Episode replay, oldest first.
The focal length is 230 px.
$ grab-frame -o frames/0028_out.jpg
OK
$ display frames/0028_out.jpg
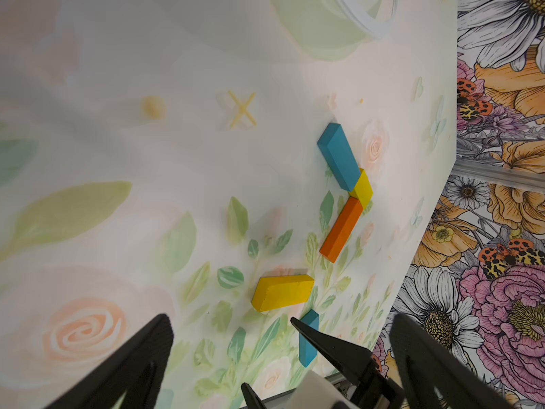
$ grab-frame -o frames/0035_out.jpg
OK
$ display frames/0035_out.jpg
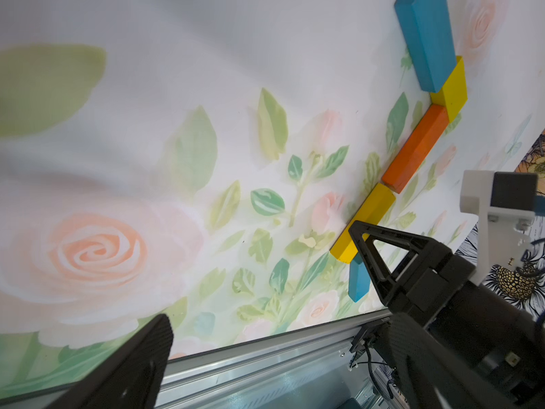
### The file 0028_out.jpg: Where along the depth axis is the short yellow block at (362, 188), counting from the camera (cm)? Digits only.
31.4

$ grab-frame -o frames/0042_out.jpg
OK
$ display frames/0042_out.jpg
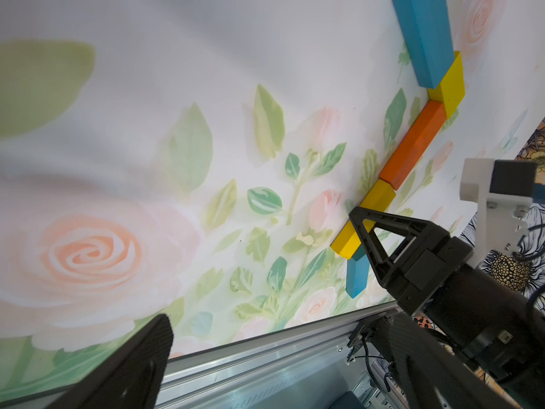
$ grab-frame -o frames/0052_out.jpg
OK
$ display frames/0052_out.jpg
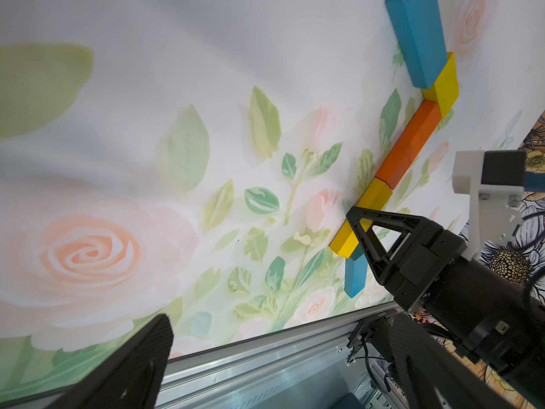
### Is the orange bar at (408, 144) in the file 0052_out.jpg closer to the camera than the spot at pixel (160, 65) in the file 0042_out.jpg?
No.

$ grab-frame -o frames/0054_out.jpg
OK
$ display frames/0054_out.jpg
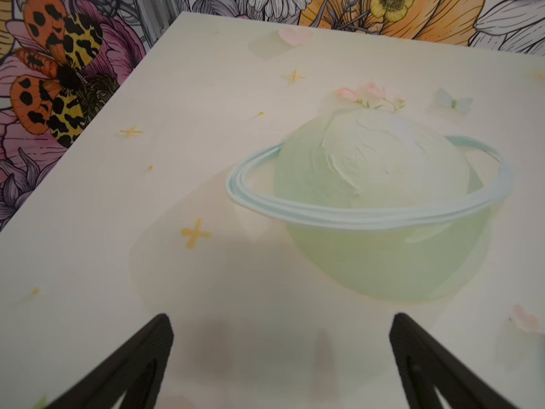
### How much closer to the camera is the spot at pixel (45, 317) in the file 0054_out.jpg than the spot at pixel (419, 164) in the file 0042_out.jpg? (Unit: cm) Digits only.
9.9

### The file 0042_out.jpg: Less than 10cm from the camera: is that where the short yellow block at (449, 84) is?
No.

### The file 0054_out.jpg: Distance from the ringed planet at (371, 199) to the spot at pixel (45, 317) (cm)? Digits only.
26.0

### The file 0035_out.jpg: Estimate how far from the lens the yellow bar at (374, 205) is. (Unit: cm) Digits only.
23.2

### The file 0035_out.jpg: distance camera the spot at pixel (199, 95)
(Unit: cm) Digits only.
11.6

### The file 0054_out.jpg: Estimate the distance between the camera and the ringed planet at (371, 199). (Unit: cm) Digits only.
20.2

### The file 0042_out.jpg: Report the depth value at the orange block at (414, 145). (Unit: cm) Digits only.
22.0

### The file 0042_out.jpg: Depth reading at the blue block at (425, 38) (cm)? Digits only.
16.0

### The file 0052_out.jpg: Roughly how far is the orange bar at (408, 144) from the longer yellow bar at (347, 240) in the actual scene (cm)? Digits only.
11.1

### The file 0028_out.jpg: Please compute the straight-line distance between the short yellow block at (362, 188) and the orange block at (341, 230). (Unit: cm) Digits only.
6.3

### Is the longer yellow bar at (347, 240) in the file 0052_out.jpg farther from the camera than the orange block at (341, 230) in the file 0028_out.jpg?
No.

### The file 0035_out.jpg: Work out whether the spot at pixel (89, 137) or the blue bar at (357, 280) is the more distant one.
blue bar at (357, 280)

